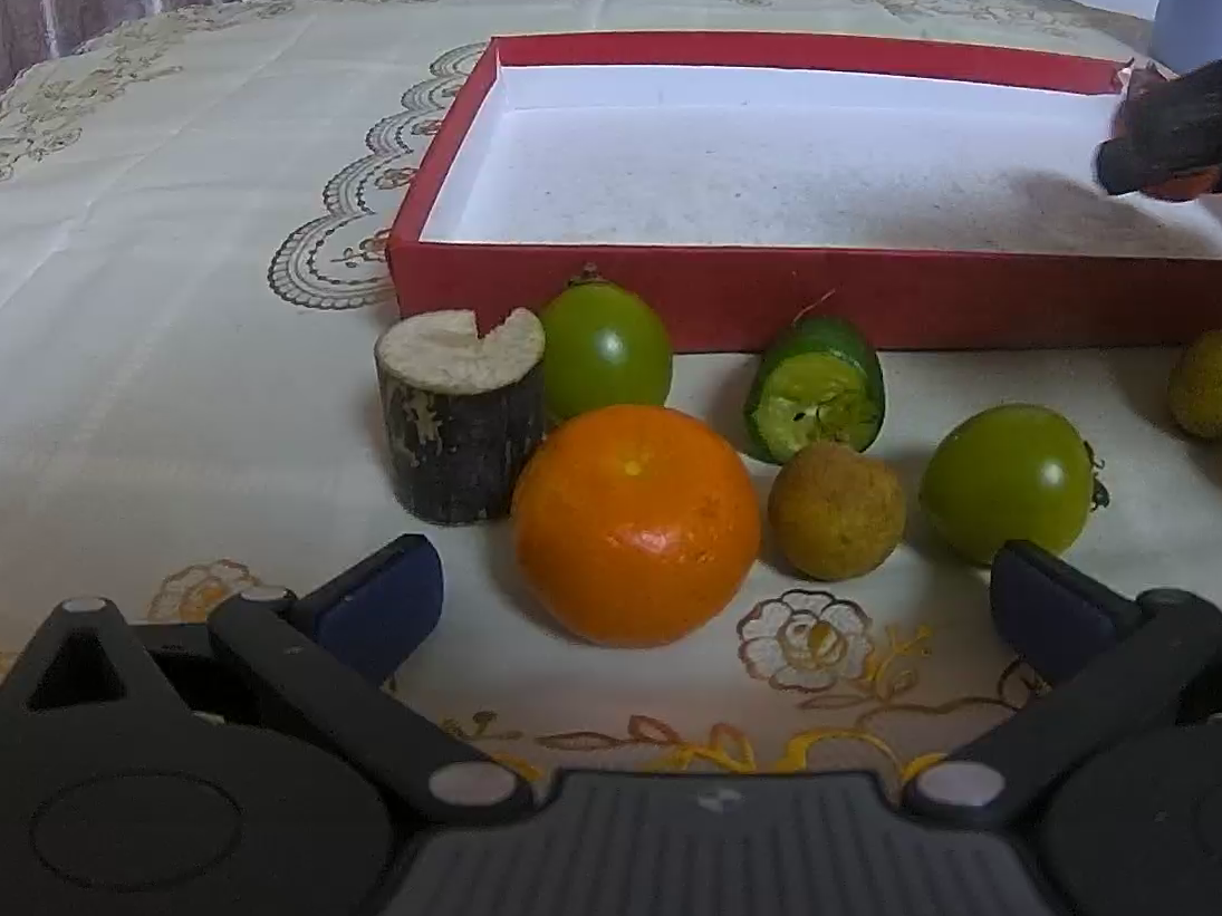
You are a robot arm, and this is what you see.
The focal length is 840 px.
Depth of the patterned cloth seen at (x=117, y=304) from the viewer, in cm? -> 22.0 cm.
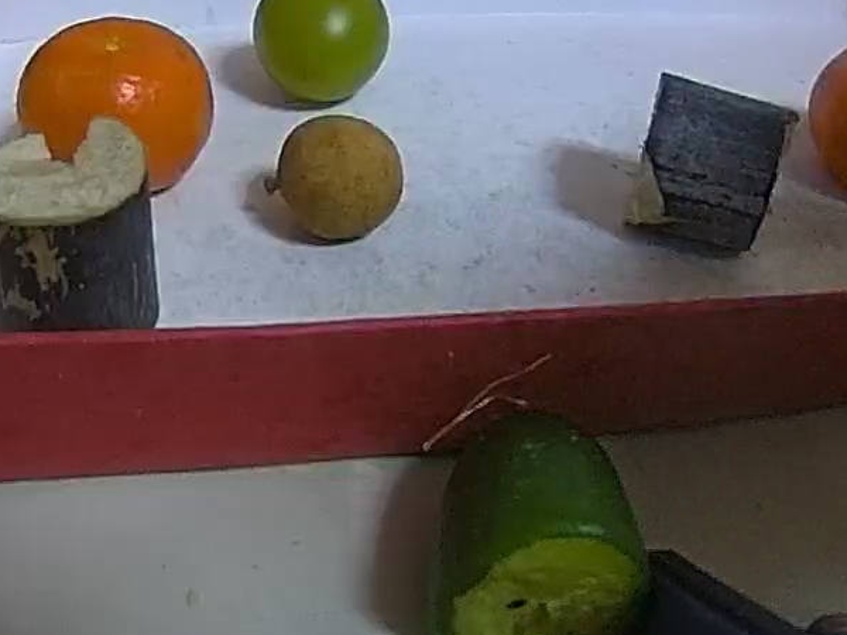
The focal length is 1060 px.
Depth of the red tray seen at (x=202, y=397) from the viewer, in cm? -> 15.7 cm.
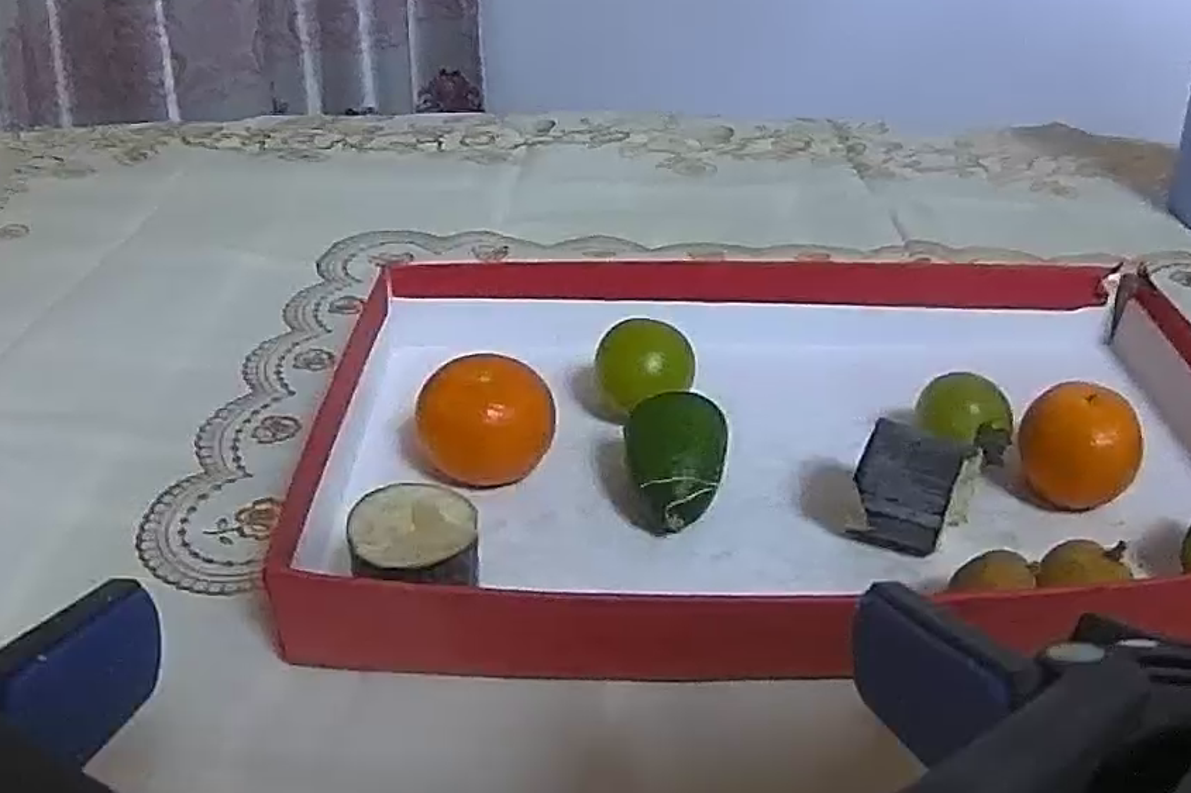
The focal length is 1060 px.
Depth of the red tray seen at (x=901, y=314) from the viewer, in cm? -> 39.5 cm.
